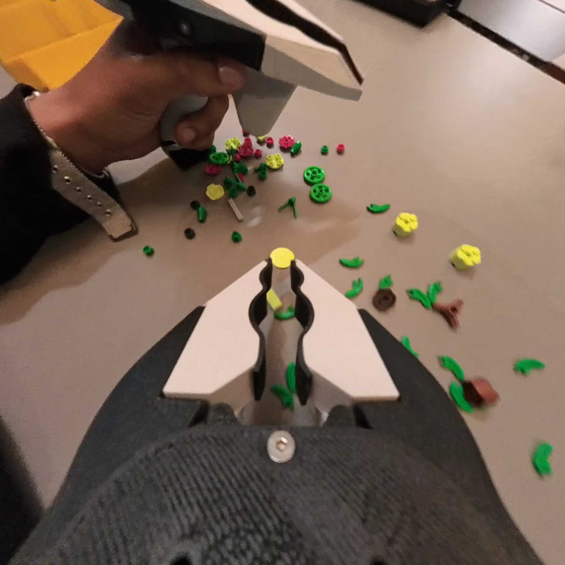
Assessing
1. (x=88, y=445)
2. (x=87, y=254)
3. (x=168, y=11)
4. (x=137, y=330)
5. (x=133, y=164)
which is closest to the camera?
(x=88, y=445)

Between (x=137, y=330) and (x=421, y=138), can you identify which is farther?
(x=421, y=138)

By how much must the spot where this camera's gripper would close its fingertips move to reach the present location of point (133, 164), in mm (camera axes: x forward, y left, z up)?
(72, 142, 97)

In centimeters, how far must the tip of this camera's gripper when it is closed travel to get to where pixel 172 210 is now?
12.1

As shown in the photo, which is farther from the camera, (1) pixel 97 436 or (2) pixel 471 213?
(2) pixel 471 213

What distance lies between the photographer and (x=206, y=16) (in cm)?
10.5

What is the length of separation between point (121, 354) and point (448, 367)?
0.22 meters

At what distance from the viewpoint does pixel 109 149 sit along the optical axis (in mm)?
172

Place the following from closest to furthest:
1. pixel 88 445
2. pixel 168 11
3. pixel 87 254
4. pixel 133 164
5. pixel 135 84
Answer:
pixel 88 445, pixel 168 11, pixel 135 84, pixel 87 254, pixel 133 164

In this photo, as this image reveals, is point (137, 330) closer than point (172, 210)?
Yes

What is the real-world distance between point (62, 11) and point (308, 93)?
0.708ft

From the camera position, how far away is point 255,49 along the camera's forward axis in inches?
4.63

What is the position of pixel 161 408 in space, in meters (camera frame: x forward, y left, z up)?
(0.060, 0.031, -0.032)

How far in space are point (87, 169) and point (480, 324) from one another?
1.020 feet

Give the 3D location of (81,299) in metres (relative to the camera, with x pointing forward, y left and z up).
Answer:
(0.182, 0.154, -0.013)

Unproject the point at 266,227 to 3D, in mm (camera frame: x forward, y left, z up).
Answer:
(200, 13, 46)

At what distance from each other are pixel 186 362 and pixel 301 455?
42mm

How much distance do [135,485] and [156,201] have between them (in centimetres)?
21.7

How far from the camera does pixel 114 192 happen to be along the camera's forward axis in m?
0.21

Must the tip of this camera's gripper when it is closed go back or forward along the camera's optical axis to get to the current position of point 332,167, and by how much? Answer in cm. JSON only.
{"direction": "forward", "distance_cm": 6.6}

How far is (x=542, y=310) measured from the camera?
171 millimetres

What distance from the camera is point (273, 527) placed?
40 millimetres

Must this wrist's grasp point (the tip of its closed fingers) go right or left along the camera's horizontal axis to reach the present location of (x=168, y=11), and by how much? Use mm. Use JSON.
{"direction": "left", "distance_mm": 50}

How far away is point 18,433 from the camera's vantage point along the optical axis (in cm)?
15.2

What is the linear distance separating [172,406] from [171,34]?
0.517ft

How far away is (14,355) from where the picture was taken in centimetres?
16.9

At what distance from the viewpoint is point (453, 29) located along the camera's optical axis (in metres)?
0.28
